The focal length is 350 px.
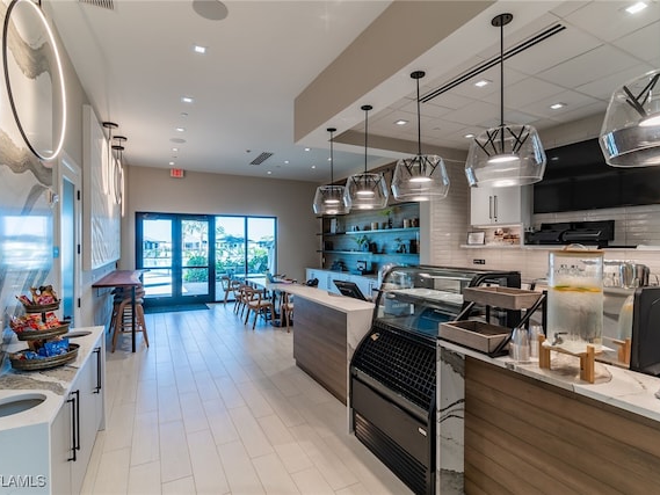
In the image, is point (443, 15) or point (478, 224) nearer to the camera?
point (443, 15)

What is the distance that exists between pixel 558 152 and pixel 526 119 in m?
0.68

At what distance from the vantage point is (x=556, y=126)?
4.82 metres

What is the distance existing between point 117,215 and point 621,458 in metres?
7.72

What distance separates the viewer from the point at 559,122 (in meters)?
4.65

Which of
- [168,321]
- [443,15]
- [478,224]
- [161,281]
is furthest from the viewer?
[161,281]

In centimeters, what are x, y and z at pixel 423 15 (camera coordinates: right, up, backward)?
(66, 162, -242)

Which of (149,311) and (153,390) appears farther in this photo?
(149,311)

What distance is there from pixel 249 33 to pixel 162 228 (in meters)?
6.90

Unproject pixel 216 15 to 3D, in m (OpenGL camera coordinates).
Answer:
(-0.90, 1.85, -2.80)

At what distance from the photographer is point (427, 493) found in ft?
6.92

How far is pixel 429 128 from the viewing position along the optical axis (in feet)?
16.2

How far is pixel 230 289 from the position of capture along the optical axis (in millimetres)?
8398

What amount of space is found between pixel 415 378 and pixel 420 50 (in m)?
2.28

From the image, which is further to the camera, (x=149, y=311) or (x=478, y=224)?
(x=149, y=311)

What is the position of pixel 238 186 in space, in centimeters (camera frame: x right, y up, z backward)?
(-246, 165, -943)

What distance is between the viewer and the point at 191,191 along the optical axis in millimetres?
8896

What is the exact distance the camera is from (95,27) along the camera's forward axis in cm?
301

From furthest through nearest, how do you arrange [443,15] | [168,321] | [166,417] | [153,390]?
[168,321]
[153,390]
[166,417]
[443,15]

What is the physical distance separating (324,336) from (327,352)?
0.17 meters

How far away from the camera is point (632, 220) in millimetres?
4181

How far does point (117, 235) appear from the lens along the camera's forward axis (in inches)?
277

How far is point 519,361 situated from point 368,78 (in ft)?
8.26
